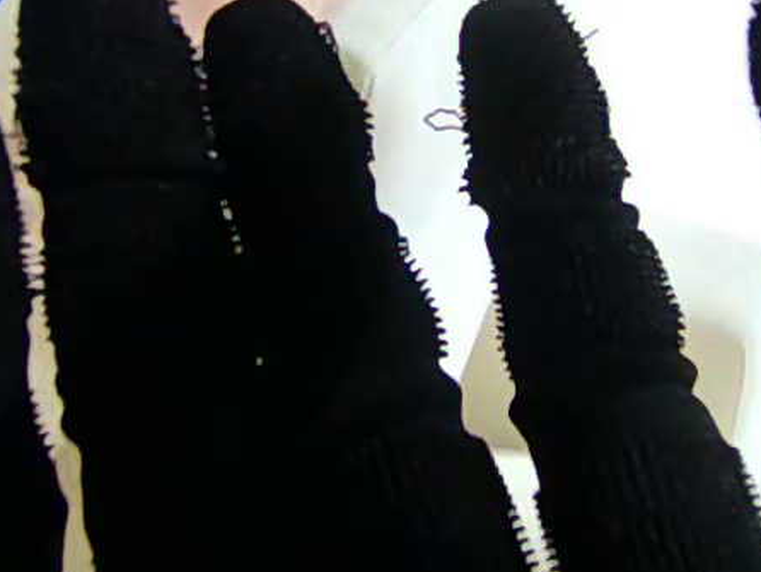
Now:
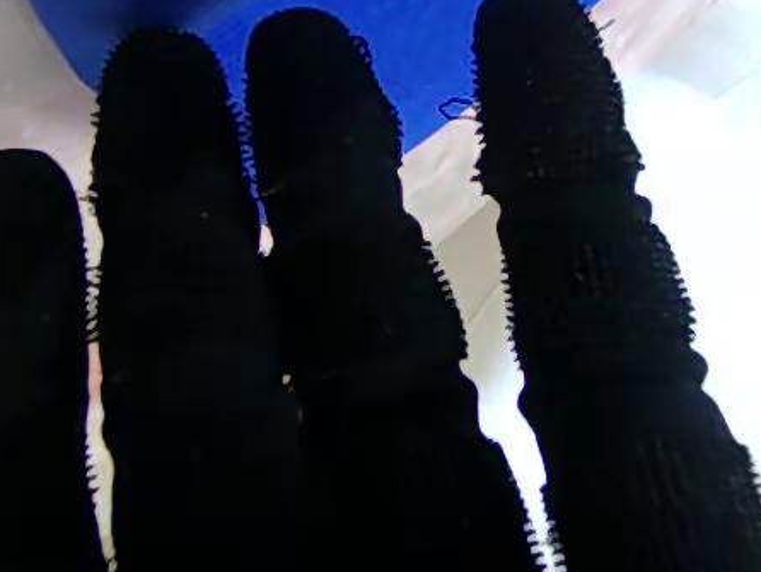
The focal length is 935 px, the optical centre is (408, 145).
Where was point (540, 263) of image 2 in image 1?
on the gripper
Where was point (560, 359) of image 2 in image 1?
on the gripper
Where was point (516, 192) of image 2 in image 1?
on the gripper
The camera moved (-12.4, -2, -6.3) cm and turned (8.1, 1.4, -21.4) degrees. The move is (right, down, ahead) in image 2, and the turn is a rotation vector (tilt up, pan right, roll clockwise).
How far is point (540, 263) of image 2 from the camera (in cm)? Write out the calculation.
In image 1: it moves with the camera, so can't triangulate
Depth ≈ 10.3 cm
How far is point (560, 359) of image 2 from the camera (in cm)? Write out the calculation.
In image 1: it moves with the camera, so can't triangulate
Depth ≈ 9.7 cm
